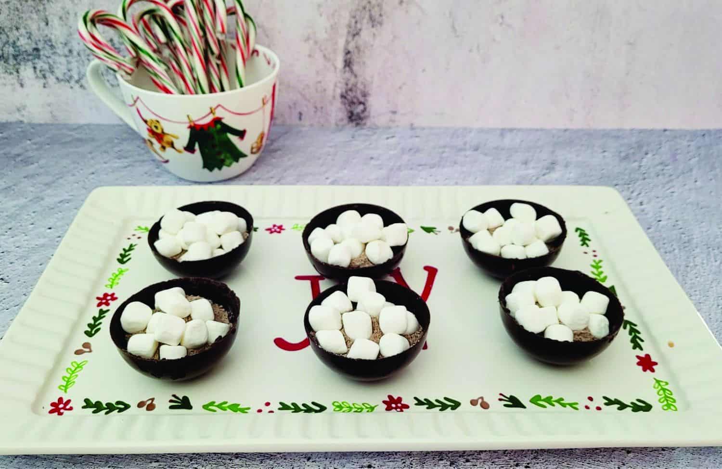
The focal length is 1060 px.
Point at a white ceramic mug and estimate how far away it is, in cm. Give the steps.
Pixel: (199, 119)
Edges: (91, 89), (270, 122)
Size in pixels = √((270 - 91)² + (122 - 89)²) = 182 px
True size ≈ 12.3 cm
Depth = focal length · true size / size in pixels = 1060 · 12.3 / 182 = 71.6 cm
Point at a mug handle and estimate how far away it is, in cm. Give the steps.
Pixel: (108, 93)
Edges: (88, 65), (135, 131)
Size in pixels = √((135 - 88)² + (131 - 65)²) = 81 px
True size ≈ 5.6 cm
Depth = focal length · true size / size in pixels = 1060 · 5.6 / 81 = 73.3 cm
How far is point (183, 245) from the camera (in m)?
0.621
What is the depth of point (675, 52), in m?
0.777
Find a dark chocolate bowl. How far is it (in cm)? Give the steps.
Pixel: (189, 361)
Edges: (124, 359), (238, 300)
Size in pixels = √((238 - 124)² + (359 - 300)²) = 128 px
True size ≈ 6.7 cm
Depth = focal length · true size / size in pixels = 1060 · 6.7 / 128 = 55.5 cm
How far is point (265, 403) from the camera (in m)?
0.553
